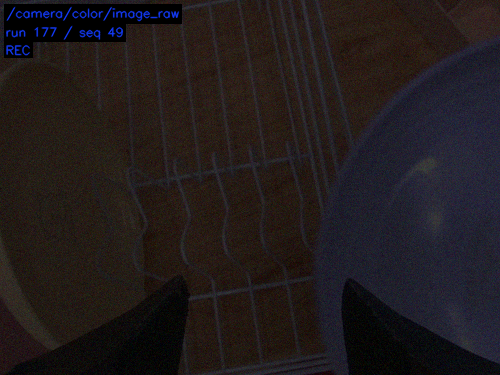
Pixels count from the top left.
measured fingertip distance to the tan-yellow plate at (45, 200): 0.20 meters
